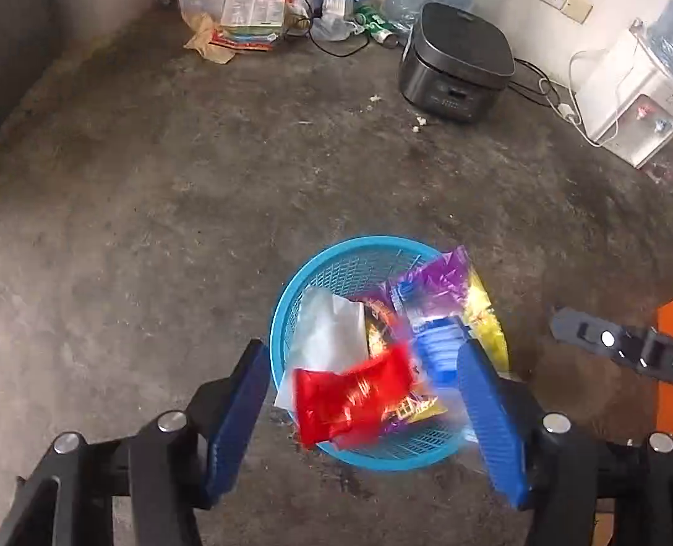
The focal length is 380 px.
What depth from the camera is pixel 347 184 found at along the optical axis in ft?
2.338

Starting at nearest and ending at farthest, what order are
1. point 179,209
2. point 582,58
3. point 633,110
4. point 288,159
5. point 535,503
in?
1. point 535,503
2. point 179,209
3. point 288,159
4. point 633,110
5. point 582,58

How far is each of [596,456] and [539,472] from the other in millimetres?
13

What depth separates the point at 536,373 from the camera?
24.82 inches

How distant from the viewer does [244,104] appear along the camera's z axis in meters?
0.753

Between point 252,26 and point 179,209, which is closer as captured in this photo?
point 179,209

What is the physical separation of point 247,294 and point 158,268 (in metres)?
0.159

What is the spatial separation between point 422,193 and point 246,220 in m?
0.350

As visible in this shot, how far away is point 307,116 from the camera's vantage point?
2.516 ft

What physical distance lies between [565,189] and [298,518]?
0.941 m

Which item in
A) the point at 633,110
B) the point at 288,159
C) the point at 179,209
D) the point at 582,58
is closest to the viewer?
the point at 179,209

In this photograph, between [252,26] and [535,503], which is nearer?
[535,503]

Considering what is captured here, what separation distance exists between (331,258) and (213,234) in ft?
0.982

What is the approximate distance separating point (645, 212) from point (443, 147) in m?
0.748

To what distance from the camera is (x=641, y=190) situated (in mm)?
940

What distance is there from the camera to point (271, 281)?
0.612 metres

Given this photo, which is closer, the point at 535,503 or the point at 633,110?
the point at 535,503

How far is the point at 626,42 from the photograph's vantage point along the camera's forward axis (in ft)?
2.471

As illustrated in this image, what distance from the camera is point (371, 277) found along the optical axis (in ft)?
1.522

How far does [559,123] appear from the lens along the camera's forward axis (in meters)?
0.960

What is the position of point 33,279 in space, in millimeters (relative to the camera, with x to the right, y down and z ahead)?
(-549, 19, 527)

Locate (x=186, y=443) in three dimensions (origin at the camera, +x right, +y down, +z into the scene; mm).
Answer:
(-33, 37, 73)

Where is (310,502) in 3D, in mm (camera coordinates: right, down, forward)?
(-43, 342, 492)
